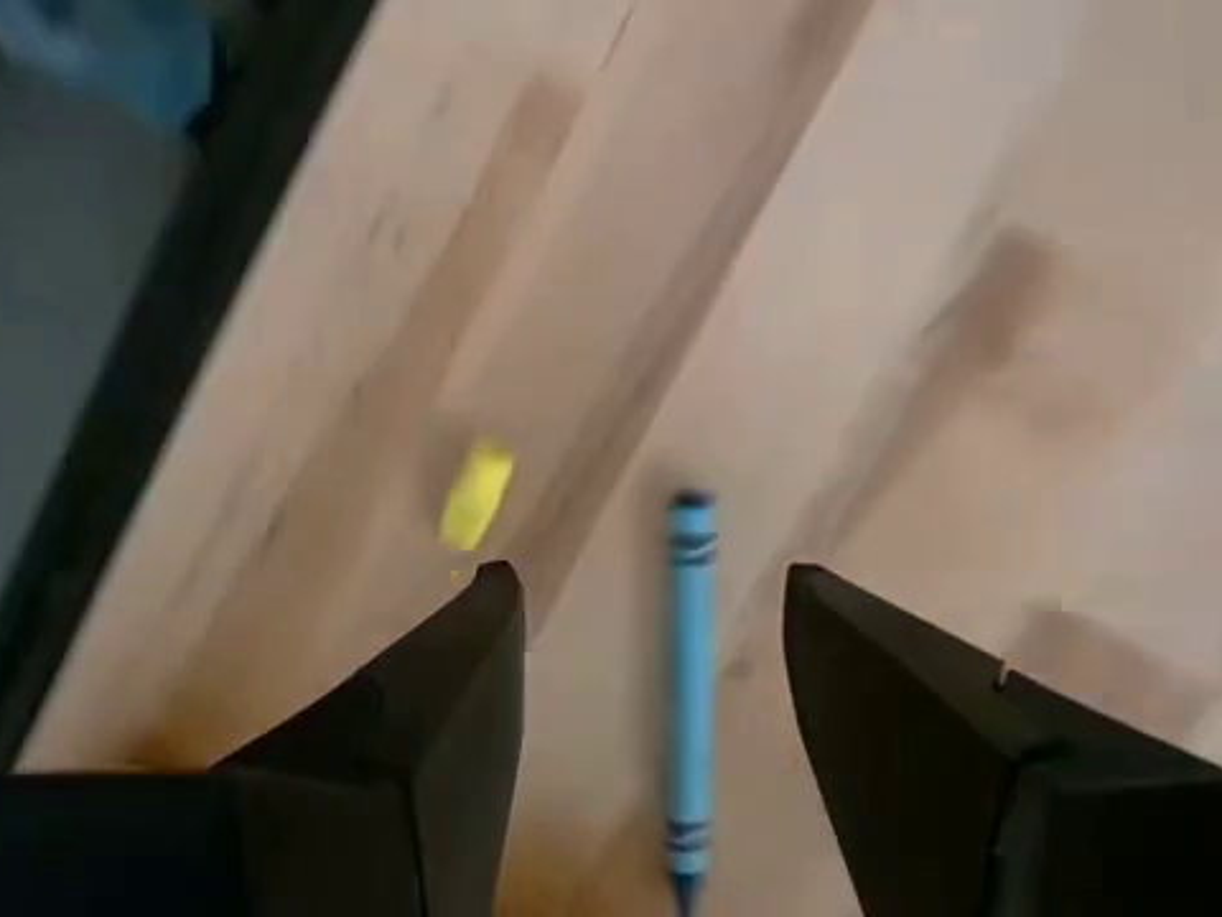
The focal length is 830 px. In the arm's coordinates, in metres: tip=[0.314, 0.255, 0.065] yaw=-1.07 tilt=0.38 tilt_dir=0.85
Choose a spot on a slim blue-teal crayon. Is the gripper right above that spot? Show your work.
Slim blue-teal crayon: at (693, 673)
Spot straight below the gripper: (680, 549)
Gap right in the image ~ 0.003 m
Gap up in the image ~ -0.026 m
Image right, in the arm's axes = (cos(yaw), sin(yaw)) = (cos(-1.07), sin(-1.07)) = (0.480, -0.877)
Image up, in the arm's axes = (-sin(yaw), cos(yaw)) = (0.877, 0.480)
Move = gap right * image right + gap up * image up = 0.003 * (0.480, -0.877) + (-0.026) * (0.877, 0.480) = (-0.021, -0.015) m
Goal = tip + move = (0.314, 0.255) + (-0.021, -0.015) = (0.293, 0.240) m
Distance to move = sqrt((-0.021)**2 + (-0.015)**2) = 0.026 m
Lined up (within 0.02 m)? 0.026 >= 0.02, so no
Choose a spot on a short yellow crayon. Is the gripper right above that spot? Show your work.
Short yellow crayon: at (477, 492)
Spot straight below the gripper: (680, 549)
Gap right in the image ~ -0.042 m
Gap up in the image ~ 0.011 m
Image right, in the arm's axes = (cos(yaw), sin(yaw)) = (cos(-1.07), sin(-1.07)) = (0.480, -0.877)
Image up, in the arm's axes = (-sin(yaw), cos(yaw)) = (0.877, 0.480)
Move = gap right * image right + gap up * image up = -0.042 * (0.480, -0.877) + 0.011 * (0.877, 0.480) = (-0.011, 0.042) m
Goal = tip + move = (0.314, 0.255) + (-0.011, 0.042) = (0.303, 0.297) m
Distance to move = sqrt((-0.011)**2 + 0.042**2) = 0.043 m
Lined up (within 0.02 m)? 0.043 >= 0.02, so no
